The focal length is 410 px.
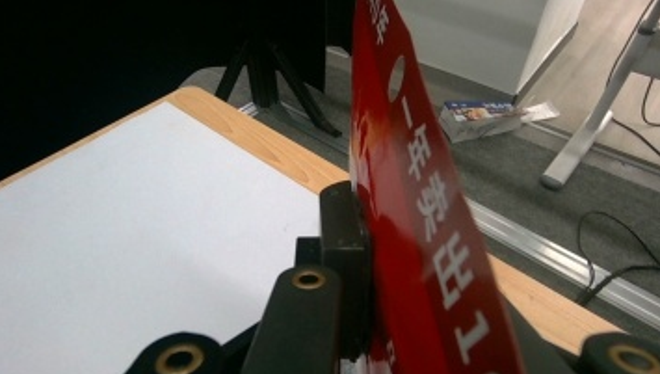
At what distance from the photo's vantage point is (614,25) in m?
1.998

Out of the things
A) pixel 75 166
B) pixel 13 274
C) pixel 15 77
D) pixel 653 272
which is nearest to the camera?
pixel 13 274

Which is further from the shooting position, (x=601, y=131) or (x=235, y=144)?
(x=601, y=131)

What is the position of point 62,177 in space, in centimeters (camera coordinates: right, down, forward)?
(-30.9, -1.1, 45.8)

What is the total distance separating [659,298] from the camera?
1018mm

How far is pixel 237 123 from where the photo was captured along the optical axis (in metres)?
0.550

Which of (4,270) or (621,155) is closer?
(4,270)

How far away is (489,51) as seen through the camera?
145.7cm

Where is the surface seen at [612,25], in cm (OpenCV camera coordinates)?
(138.5, -79.3, 199.8)

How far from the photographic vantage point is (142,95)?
125.0 cm

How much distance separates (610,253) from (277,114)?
3.893ft

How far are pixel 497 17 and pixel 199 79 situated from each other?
1.072 meters

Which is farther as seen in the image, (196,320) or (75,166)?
(75,166)

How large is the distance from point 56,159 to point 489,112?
130.6 centimetres

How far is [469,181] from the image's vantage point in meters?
1.292

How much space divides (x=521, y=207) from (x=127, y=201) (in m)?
1.118

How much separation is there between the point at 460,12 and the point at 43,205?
4.660 feet

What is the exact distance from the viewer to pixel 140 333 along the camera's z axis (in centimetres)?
33.0

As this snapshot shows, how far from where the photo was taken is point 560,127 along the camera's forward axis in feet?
4.825

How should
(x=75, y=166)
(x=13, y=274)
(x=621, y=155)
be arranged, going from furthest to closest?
1. (x=621, y=155)
2. (x=75, y=166)
3. (x=13, y=274)

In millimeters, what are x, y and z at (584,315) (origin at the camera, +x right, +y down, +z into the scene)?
(225, 113, 357)

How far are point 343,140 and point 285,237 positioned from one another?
3.642 ft

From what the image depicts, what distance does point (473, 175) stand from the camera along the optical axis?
51.51 inches
